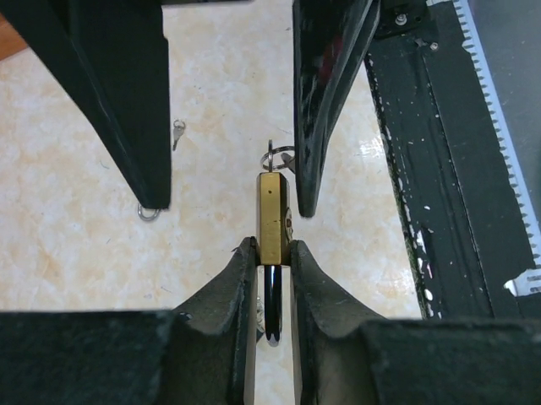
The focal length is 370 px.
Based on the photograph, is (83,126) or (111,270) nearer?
(111,270)

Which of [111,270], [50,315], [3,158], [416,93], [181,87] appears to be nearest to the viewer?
[50,315]

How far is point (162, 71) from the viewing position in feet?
0.456

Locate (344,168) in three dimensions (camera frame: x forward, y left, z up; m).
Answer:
(0.432, -0.088, 0.040)

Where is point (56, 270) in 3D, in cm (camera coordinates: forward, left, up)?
(47.7, 28.0, -8.9)

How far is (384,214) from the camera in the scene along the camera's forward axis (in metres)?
0.413

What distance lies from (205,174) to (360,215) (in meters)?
0.197

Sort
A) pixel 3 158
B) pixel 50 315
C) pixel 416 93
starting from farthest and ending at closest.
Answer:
pixel 3 158
pixel 416 93
pixel 50 315

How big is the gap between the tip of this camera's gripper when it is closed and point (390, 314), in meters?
0.294

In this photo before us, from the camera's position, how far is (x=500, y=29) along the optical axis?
42.5 centimetres

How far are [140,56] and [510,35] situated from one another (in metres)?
0.465

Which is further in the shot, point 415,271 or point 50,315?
point 415,271

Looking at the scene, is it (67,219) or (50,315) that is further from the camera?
(67,219)

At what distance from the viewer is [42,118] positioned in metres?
0.530

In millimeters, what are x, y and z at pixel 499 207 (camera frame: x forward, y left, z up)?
(385, -245, -5)

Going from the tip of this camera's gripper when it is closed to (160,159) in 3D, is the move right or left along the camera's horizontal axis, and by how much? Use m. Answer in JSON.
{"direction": "left", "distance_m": 0.043}

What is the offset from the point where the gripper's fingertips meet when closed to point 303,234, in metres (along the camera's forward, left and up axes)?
(0.276, -0.037, -0.019)

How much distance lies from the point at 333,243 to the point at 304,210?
305mm

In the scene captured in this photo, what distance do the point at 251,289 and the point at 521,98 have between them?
0.445 meters

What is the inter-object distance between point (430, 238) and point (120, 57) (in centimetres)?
37.1

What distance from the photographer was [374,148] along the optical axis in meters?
0.429

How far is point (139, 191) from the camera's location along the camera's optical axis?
0.415 ft

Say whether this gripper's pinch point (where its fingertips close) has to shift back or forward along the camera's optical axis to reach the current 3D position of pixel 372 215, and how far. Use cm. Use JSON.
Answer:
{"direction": "forward", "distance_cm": 26.7}

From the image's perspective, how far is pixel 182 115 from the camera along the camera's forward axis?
1.597ft

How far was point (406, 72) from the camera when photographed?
1.431 ft

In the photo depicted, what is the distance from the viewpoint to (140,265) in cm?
45.7

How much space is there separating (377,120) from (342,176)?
8.2 centimetres
